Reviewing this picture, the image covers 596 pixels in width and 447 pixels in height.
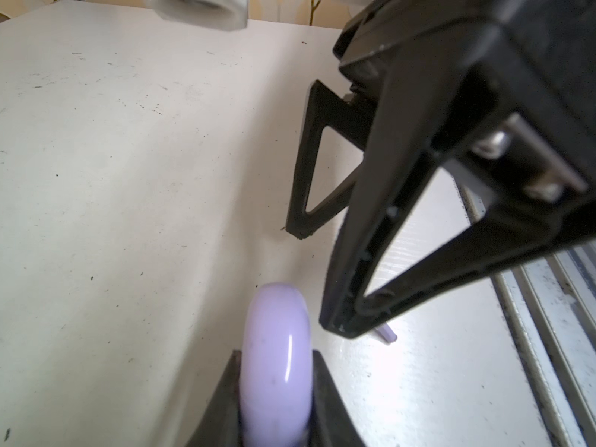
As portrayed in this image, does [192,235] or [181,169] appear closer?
[192,235]

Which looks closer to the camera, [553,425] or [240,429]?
[240,429]

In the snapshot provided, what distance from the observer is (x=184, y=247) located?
7.02 inches

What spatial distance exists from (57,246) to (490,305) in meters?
0.306

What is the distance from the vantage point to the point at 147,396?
125 millimetres

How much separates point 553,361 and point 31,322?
1.028 ft

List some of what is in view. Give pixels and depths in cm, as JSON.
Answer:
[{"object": "closed lavender charging case", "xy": [277, 367], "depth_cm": 6.5}]

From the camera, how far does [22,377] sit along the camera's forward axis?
12.2 centimetres

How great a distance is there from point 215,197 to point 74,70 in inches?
12.32

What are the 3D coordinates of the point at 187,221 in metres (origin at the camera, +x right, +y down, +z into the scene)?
(-0.089, -0.001, 0.191)

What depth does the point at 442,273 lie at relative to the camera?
79mm

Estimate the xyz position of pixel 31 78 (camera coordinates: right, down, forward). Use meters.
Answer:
(-0.348, -0.177, 0.295)

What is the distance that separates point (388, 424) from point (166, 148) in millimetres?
267

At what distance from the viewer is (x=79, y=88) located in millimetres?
290

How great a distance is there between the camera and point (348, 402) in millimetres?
136

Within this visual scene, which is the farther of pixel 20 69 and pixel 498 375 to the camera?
pixel 20 69

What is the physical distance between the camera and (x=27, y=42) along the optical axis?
35.4 cm

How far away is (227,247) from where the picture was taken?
0.182 metres
